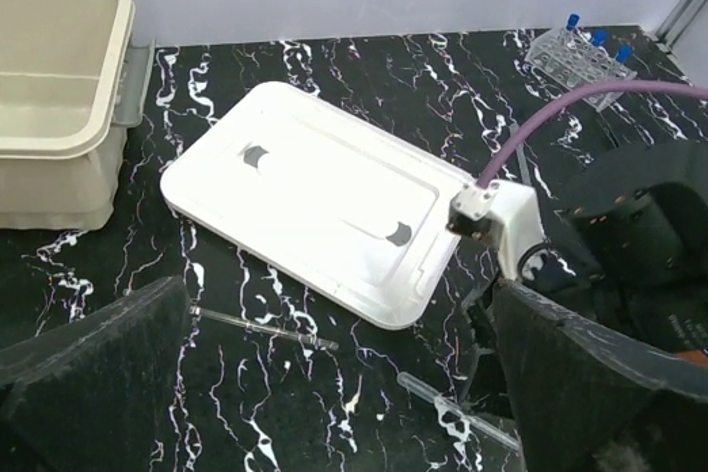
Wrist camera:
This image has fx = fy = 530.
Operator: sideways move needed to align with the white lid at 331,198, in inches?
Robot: left: 0.5 in
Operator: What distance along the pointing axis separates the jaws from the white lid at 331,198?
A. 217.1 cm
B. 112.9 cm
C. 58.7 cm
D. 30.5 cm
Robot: D.
